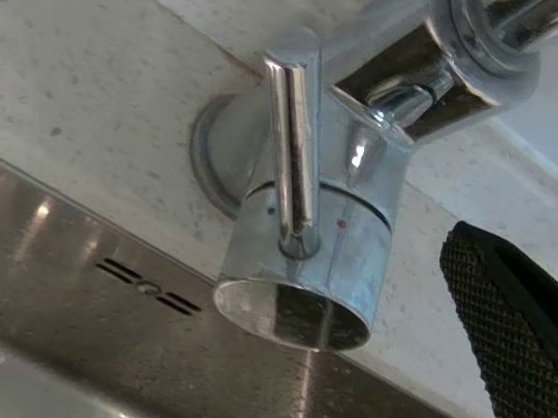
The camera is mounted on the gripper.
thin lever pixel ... x=290, y=144
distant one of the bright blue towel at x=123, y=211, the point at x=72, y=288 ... Not found.
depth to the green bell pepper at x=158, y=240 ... Not in frame.
